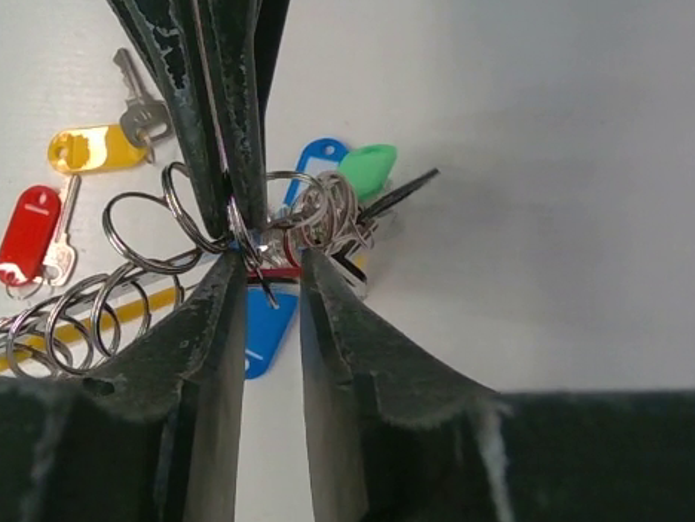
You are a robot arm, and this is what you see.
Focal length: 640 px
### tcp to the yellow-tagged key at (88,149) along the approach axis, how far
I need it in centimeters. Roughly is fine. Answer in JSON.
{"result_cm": 13}

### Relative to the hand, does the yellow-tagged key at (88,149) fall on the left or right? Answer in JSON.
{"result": "left"}

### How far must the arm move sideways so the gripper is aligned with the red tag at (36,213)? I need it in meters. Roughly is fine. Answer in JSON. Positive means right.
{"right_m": -0.11}

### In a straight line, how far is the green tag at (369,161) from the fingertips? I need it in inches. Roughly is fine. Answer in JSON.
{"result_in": 6}

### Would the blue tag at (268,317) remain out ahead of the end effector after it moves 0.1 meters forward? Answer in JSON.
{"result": false}

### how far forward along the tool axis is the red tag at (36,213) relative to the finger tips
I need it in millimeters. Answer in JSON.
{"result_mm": 101}

